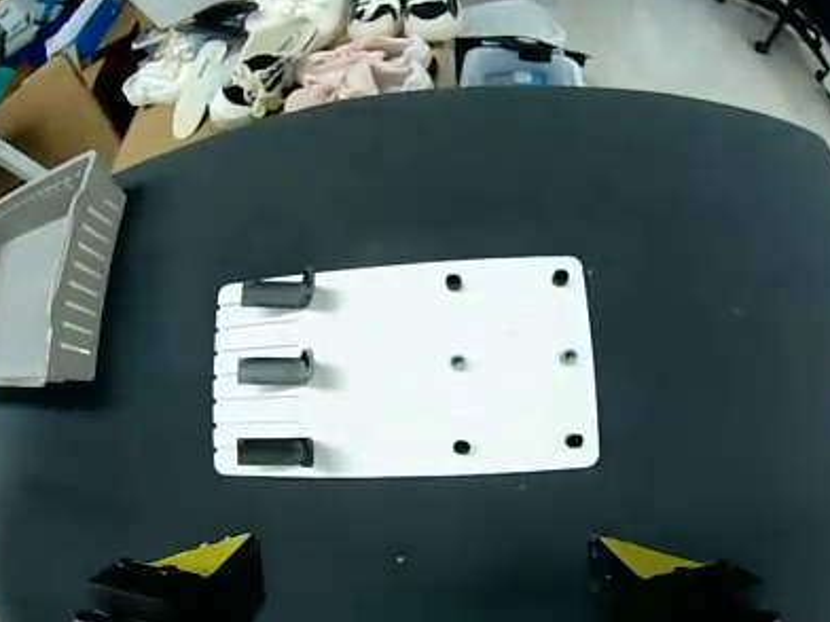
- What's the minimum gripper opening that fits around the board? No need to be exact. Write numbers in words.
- one hundred sixty millimetres
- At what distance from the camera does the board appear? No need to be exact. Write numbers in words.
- three hundred twenty-three millimetres
